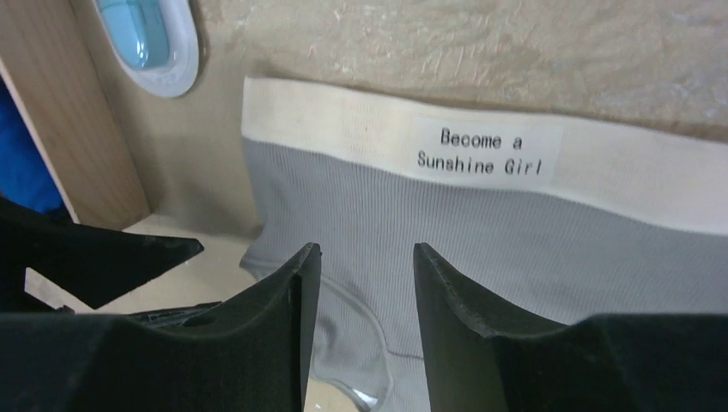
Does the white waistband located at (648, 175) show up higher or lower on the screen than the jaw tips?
Higher.

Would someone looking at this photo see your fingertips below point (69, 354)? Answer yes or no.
No.

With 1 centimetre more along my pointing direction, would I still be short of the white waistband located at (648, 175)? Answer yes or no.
Yes.

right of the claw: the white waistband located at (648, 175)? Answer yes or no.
Yes.

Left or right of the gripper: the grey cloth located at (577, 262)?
Right.

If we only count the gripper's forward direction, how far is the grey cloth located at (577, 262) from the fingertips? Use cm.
About 1.0 centimetres.

